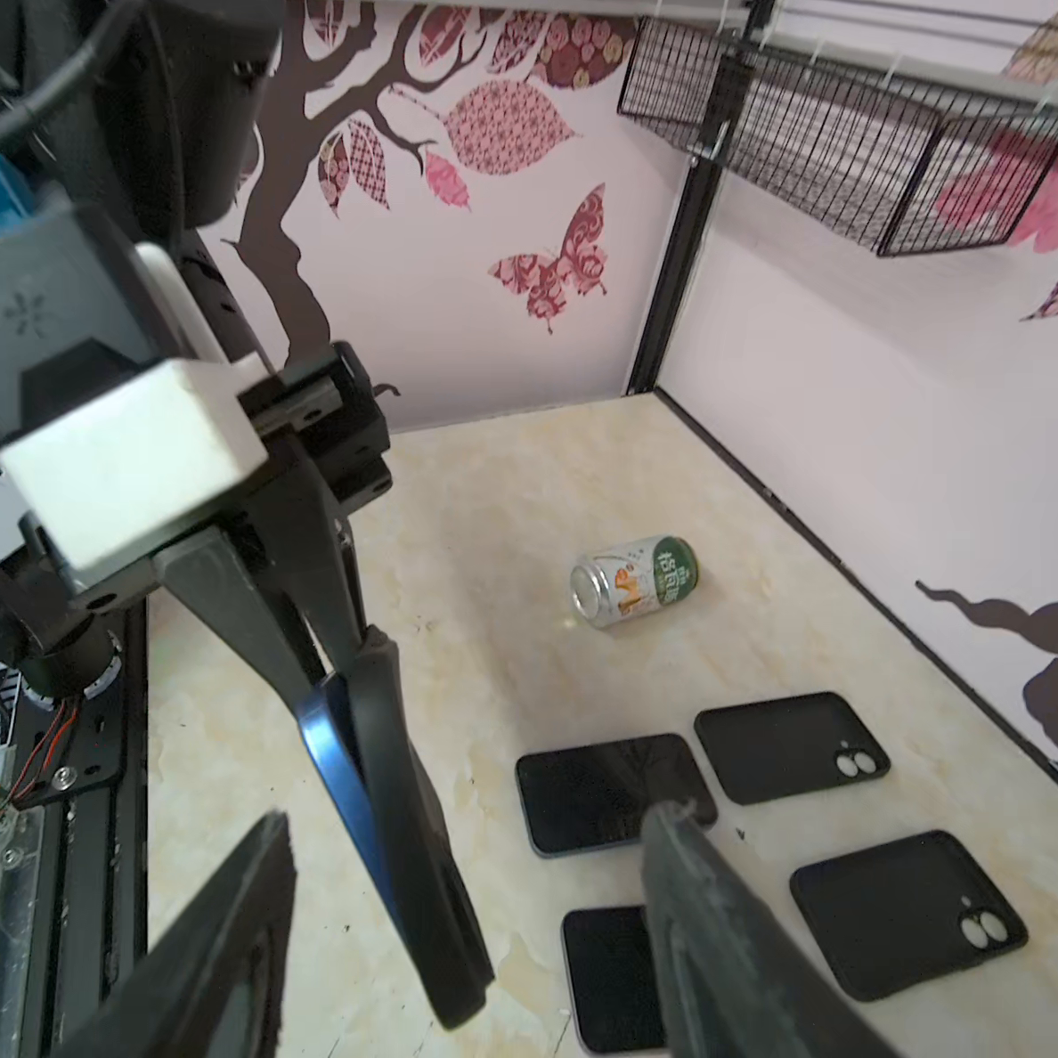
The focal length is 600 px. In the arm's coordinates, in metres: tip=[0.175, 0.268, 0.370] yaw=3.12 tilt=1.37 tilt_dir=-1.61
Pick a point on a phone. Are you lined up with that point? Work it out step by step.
Phone: at (340, 776)
Spot straight below the gripper: (437, 933)
Gap right in the image ≈ -0.022 m
Gap up in the image ≈ 0.022 m
Image right, in the arm's axes = (cos(yaw), sin(yaw)) = (cos(3.12), sin(3.12)) = (-1.000, 0.022)
Image up, in the arm's axes = (-sin(yaw), cos(yaw)) = (-0.022, -1.000)
Move = gap right × image right + gap up × image up = -0.022 × (-1.000, 0.022) + 0.022 × (-0.022, -1.000) = (0.022, -0.022) m
New position = tip + move = (0.175, 0.268) + (0.022, -0.022) = (0.197, 0.246) m
Length of the move = √(0.022² + (-0.022)²) = 0.031 m
Lined up (within 0.02 m)? 0.031 ≥ 0.02, so no
